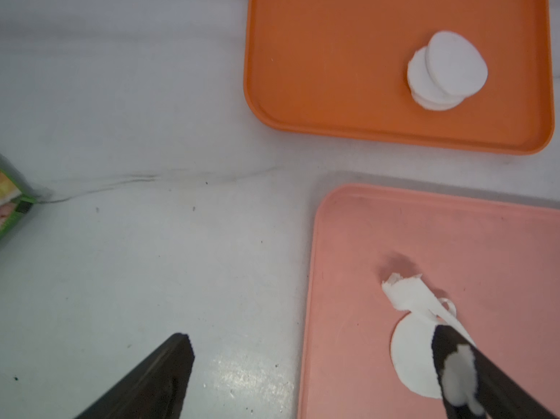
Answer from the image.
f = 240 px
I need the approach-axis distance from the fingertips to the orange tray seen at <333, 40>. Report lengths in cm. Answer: Around 21.0 centimetres forward.
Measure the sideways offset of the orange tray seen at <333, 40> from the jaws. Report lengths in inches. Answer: 1.4 inches to the right, more or less.
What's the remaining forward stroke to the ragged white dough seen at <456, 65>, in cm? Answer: Close to 19.4 centimetres.
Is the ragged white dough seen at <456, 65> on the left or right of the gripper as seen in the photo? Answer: Going by the photo, right.
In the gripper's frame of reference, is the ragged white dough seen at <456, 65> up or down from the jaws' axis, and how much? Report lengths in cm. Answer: The gripper should go 9.2 centimetres up.
